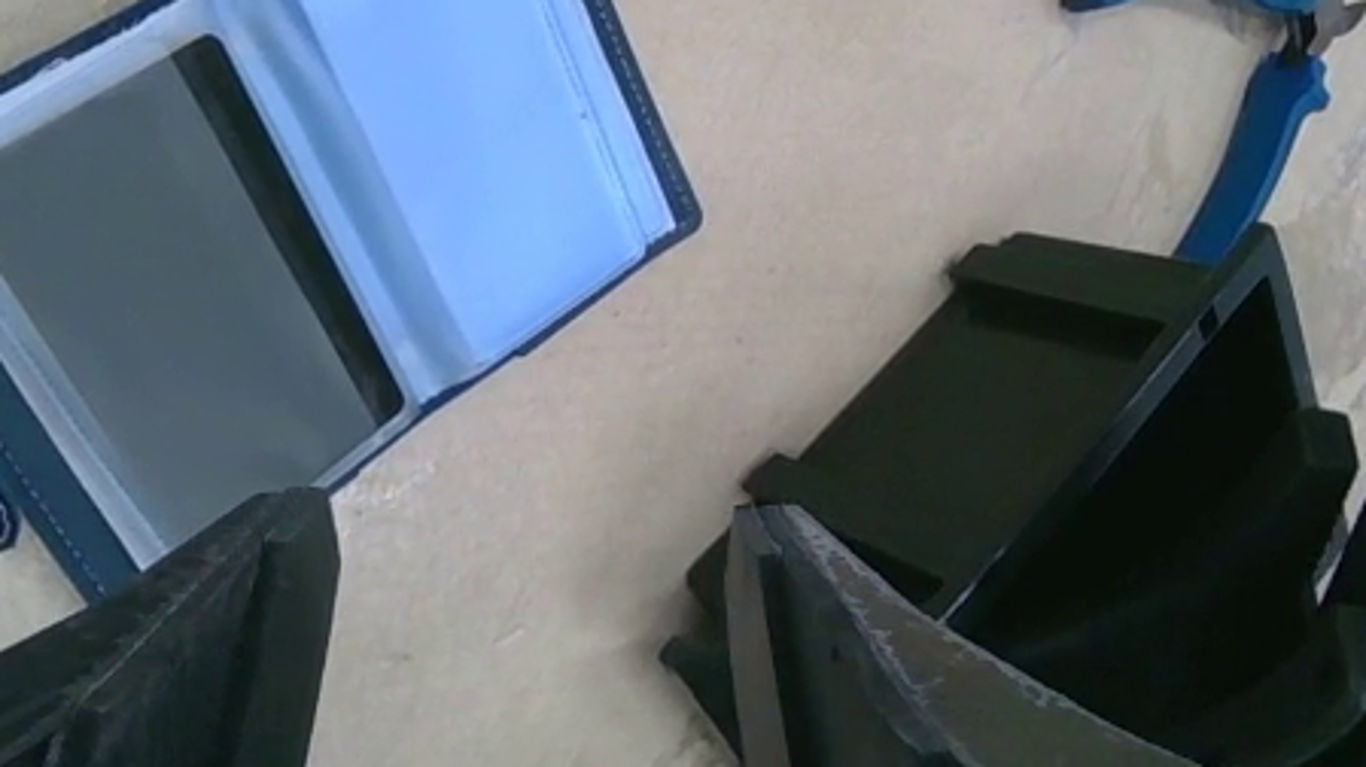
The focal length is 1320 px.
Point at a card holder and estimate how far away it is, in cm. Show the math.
Location: (269, 211)
Opposite edges: (130, 9), (365, 460)
Span in pixels = sqrt((365 - 130)^2 + (460 - 9)^2) = 509 px
Real span ≈ 9.7 cm
Depth = focal length * real span / span in pixels = 1320 * 9.7 / 509 = 25.2 cm
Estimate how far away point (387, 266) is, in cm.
26.4
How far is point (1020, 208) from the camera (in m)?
0.394
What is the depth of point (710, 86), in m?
0.318
